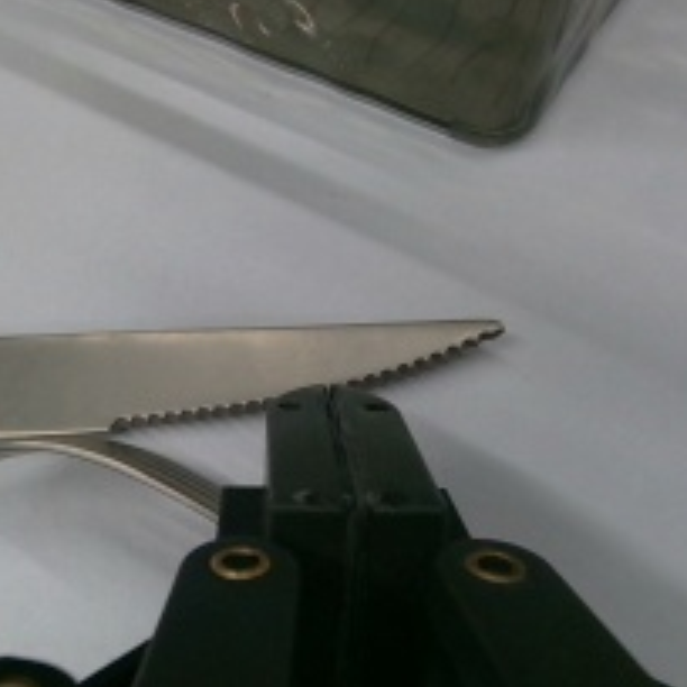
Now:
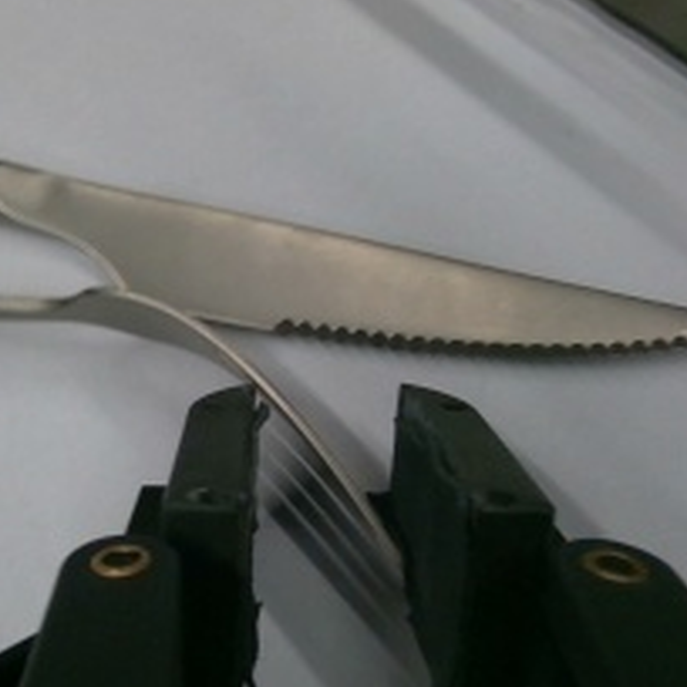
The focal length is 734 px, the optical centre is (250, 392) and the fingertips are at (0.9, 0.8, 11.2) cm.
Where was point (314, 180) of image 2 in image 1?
[123, 286]
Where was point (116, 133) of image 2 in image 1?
out of view
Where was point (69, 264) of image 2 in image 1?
out of view
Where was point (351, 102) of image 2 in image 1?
[142, 210]
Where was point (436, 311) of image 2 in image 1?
[246, 377]
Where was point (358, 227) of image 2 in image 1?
[169, 319]
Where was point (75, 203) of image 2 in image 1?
out of view
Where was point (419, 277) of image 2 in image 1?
[226, 350]
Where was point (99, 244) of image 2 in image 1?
out of view
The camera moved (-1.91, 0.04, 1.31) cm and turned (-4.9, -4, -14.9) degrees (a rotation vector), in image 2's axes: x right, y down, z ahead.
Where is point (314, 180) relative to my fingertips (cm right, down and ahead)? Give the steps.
In image 1: (123, 286)
Lens distortion: small
With the camera's turn undone = (123, 286) rotated by (4.9, 4, 14.9) degrees = (213, 200)
Parallax in x = 213 - 314 = -101 px
Pixels from centre = 213 - 250 = -37 px
Depth = (focal length · move right - pixels from centre · move ahead) / parallax = (734 · (-1.91) - (-37) · 1.31) / (-101) = (-1401.94 - (-48.47)) / (-101) = -1353.47 / (-101) = 13.4 cm
Right of the camera = (x - centre x) · depth / focal length = (314 - 250) · 13.4 / 734 = 1.2 cm
Down from the camera = (y - centre y) · depth / focal length = (180 - 392) · 13.4 / 734 = -3.9 cm
Offset = (right, down, depth) - fingertips = (1.2, -3.9, 13.4) - (0.9, 0.8, 11.2) = (0.3, -4.7, 2.2) cm
Would the fingertips close on that exact spot? no
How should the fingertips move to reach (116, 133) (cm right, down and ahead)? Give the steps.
In image 1: out of view, so can't triangulate
Depth ≈ 14.1 cm
Right of the camera = (x - centre x) · depth / focal length = (116 - 250) · 14.1 / 734 = -2.6 cm
Down from the camera = (y - centre y) · depth / focal length = (133 - 392) · 14.1 / 734 = -5.0 cm
Offset = (right, down, depth) - fingertips = (-2.6, -5.0, 14.1) - (0.9, 0.8, 11.2) = (-3.5, -5.8, 2.9) cm
Would the fingertips close on that exact spot? no
